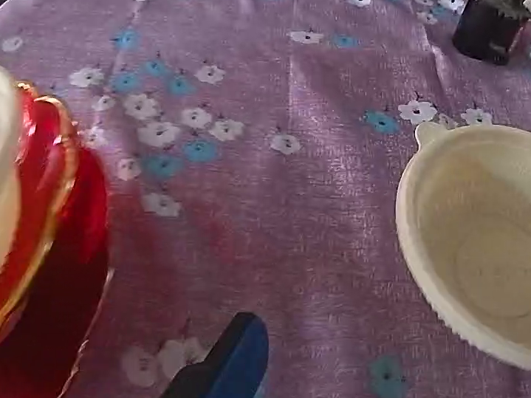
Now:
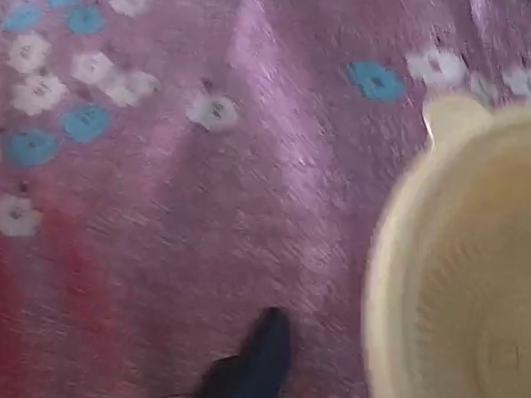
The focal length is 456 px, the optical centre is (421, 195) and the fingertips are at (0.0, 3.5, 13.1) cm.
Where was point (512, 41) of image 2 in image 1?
[466, 91]
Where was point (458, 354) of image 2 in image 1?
[447, 267]
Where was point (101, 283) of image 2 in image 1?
[231, 239]
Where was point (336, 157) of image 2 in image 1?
[363, 164]
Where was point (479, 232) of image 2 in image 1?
[451, 199]
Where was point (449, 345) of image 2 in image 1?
[439, 258]
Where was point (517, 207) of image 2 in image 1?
[471, 182]
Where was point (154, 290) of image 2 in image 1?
[267, 240]
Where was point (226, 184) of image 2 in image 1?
[301, 183]
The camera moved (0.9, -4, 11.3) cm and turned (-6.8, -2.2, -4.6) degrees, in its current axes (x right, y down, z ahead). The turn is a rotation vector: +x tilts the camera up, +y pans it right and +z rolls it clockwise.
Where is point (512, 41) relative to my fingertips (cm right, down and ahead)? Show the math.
In image 1: (466, 91)
Lens distortion: too large to triangulate
Depth by eye: about 23.2 cm
Right of the camera: about 4.9 cm
Down from the camera: about -8.3 cm
From the fingertips = (right, down, depth) - fingertips = (4.9, -8.3, 23.2) - (0.0, 3.5, 13.1) = (4.9, -11.8, 10.1) cm
Between the fingers? no
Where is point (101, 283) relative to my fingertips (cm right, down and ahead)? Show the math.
In image 1: (231, 239)
Lens distortion: too large to triangulate
Depth by eye: about 11.5 cm
Right of the camera: about -10.0 cm
Down from the camera: about 2.8 cm
From the fingertips = (right, down, depth) - fingertips = (-10.0, 2.8, 11.5) - (0.0, 3.5, 13.1) = (-10.0, -0.7, -1.6) cm
Between the fingers? no
